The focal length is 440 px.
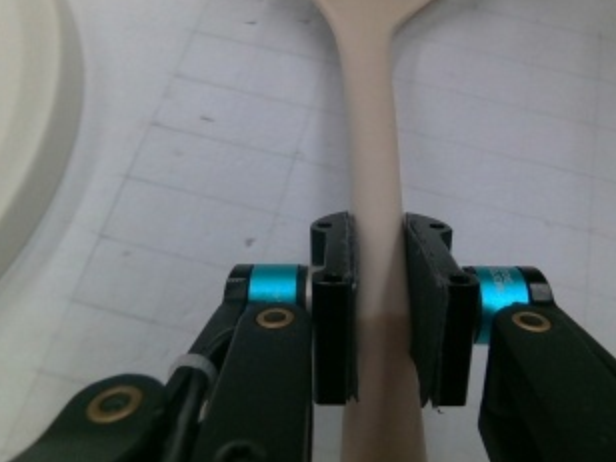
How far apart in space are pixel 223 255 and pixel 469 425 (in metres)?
0.081

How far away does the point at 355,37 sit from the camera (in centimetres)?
12.9

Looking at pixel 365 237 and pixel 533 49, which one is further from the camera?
pixel 533 49

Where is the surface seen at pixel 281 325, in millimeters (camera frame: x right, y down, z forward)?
(-4, 14, 63)

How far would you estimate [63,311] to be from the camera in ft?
0.407

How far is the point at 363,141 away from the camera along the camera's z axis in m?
0.104

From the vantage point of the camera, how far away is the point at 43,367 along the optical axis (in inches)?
4.69

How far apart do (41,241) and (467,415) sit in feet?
0.418

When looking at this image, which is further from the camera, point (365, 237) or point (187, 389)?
point (365, 237)

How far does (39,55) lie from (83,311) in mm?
81

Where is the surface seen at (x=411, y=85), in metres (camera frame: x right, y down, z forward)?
(0.036, -0.050, 0.147)

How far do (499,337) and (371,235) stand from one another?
3.6cm

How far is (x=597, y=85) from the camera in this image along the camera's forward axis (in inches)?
5.77

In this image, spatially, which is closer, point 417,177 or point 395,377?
point 395,377

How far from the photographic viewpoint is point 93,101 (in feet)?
0.479

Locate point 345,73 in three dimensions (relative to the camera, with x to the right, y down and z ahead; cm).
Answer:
(1.1, -4.5, 12.3)

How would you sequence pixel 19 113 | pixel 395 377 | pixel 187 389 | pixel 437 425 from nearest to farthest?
1. pixel 187 389
2. pixel 395 377
3. pixel 437 425
4. pixel 19 113

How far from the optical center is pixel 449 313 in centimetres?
6.5

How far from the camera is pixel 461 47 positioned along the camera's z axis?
5.98 inches

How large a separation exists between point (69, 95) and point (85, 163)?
0.073ft

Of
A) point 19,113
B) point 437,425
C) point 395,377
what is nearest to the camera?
point 395,377

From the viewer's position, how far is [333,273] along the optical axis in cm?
6.9
